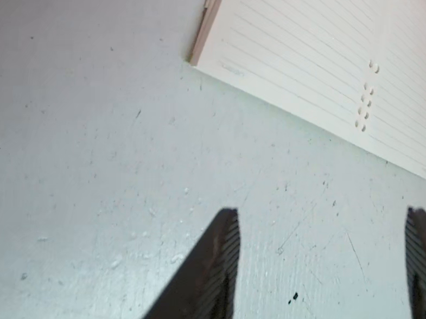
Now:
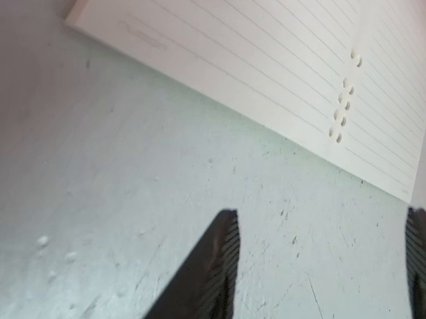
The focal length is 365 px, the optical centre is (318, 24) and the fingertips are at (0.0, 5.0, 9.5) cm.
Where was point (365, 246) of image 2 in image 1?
[392, 213]
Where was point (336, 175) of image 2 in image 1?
[364, 156]
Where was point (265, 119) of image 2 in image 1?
[306, 115]
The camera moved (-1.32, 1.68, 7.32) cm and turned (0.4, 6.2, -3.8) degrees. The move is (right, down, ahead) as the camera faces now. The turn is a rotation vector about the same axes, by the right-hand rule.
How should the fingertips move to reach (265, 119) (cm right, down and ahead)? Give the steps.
Match in image 1: (306, 115)
Lens distortion: small
Corrected for the turn = (306, 115) rotated by (-0.4, -6.2, 3.8) degrees = (260, 116)
Disparity in x = 260 - 265 = -5 px, too small to triangulate
Depth ≈ 18.0 cm
Right of the camera ≈ -2.6 cm
Down from the camera ≈ 4.4 cm
From the fingertips = (right, down, depth) - fingertips = (-2.6, 4.4, 18.0) - (0.0, 5.0, 9.5) = (-2.6, -0.6, 8.5) cm
Between the fingers? no
